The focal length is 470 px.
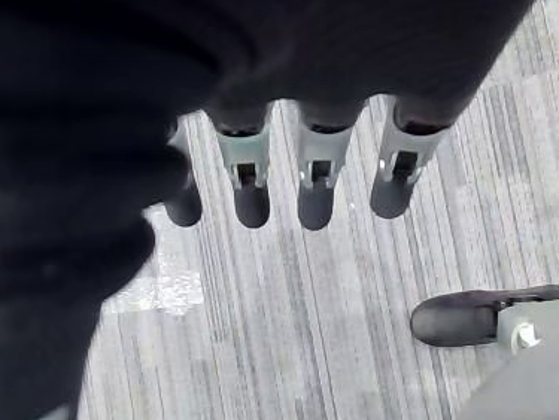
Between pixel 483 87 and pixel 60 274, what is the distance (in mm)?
662

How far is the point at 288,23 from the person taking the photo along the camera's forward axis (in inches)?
3.06

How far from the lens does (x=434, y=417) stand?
0.60m

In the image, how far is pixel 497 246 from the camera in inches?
24.15

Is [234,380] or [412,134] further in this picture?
[234,380]

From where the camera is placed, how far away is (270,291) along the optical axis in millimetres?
656

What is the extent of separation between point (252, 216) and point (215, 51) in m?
0.12

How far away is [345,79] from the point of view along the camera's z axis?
0.10 m

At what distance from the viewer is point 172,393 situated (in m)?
0.68

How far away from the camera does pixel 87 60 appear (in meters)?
0.05

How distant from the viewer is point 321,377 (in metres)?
0.63

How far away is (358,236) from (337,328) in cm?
12.9

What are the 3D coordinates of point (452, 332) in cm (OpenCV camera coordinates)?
(20.6, 14.8, 56.3)

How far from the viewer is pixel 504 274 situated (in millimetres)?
608

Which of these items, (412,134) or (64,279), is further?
(412,134)

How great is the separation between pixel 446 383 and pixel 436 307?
0.11m

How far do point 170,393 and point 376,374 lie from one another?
0.31 meters

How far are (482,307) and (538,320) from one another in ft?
0.50

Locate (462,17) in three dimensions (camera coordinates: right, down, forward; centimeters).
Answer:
(3.1, -3.3, 8.8)

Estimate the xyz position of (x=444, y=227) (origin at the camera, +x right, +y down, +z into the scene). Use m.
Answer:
(0.214, 0.024, 0.628)

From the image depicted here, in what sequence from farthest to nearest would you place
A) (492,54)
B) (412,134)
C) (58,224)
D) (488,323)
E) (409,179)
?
(488,323)
(409,179)
(412,134)
(492,54)
(58,224)

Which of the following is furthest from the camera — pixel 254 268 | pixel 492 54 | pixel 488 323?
pixel 254 268

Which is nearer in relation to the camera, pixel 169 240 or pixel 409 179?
pixel 409 179
